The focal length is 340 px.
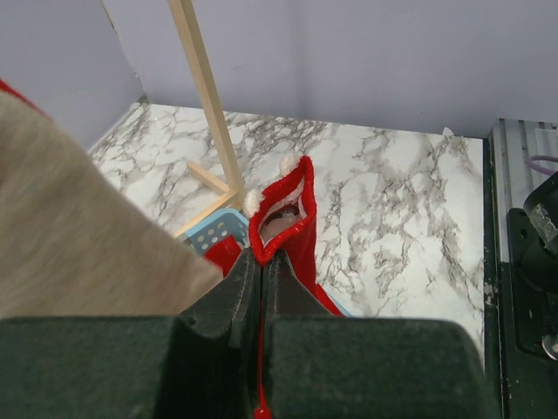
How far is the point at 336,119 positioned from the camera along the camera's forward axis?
69.5 cm

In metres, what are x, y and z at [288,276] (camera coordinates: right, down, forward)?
(0.002, 0.019, 0.107)

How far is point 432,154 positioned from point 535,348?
1.045ft

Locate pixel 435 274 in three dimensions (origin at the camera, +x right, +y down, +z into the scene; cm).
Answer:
(19.3, 7.6, 42.7)

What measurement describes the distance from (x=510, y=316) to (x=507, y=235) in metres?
0.12

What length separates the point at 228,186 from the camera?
1.661 ft

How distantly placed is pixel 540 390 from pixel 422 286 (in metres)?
0.14

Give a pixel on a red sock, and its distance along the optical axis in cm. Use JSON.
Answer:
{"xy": [303, 236], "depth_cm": 15.1}

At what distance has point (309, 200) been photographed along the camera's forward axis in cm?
15.7

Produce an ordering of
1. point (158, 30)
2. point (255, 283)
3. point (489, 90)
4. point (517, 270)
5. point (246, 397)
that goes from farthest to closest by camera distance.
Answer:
1. point (158, 30)
2. point (489, 90)
3. point (517, 270)
4. point (255, 283)
5. point (246, 397)

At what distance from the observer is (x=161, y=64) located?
29.00 inches

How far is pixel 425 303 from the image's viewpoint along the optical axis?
0.40m

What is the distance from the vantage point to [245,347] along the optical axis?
7.8 centimetres

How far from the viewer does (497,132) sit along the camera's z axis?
1.897 feet

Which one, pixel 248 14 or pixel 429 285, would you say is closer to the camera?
pixel 429 285

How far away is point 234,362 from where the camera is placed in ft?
0.20

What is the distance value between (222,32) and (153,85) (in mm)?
252

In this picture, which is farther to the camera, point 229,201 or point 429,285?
point 229,201
